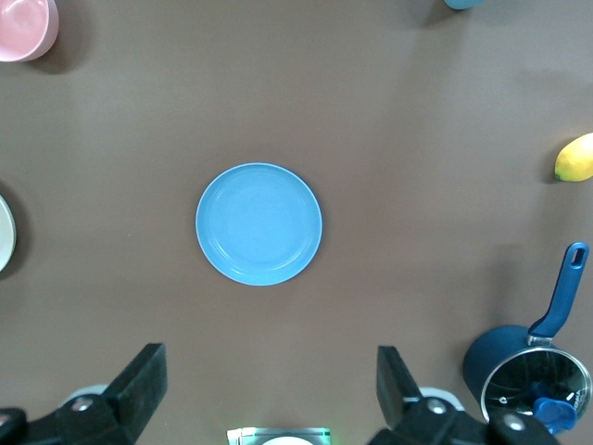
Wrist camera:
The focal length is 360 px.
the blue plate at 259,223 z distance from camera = 23.0 in
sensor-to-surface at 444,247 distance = 23.4 in
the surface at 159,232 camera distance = 23.5 in
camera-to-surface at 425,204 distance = 22.8 in
